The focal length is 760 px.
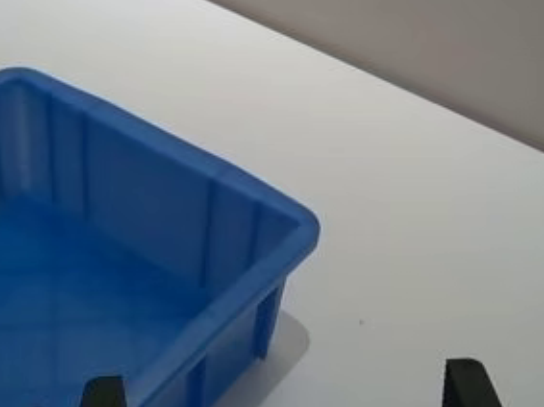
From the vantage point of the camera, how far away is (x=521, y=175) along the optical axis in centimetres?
49.0

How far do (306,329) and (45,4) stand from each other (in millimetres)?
358

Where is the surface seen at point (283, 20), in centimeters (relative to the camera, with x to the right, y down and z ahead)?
(0.9, -14.6, 60.2)

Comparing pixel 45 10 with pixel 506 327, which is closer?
pixel 506 327

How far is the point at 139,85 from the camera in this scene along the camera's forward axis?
505mm

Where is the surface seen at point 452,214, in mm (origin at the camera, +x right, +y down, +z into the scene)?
(106, 6, 448)

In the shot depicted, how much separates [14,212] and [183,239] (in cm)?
9.5

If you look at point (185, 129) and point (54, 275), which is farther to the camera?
point (185, 129)

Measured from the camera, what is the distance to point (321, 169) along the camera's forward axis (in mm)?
464

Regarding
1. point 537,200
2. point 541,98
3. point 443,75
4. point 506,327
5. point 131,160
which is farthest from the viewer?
point 443,75

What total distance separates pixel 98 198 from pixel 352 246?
0.14 meters

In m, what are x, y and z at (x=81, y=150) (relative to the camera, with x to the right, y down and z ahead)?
(-0.092, -0.025, 0.363)

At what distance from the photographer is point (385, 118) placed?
522 millimetres

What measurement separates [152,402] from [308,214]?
0.11m

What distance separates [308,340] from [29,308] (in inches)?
5.02

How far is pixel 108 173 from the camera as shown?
359mm

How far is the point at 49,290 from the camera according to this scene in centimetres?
34.7

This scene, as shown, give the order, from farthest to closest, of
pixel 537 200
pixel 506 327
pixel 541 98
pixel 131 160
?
pixel 541 98, pixel 537 200, pixel 506 327, pixel 131 160

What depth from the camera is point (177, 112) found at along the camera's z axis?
1.601 ft

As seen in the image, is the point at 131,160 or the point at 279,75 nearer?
the point at 131,160

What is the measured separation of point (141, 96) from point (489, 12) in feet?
0.78

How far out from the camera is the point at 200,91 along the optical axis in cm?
51.3

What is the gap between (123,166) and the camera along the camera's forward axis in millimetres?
352
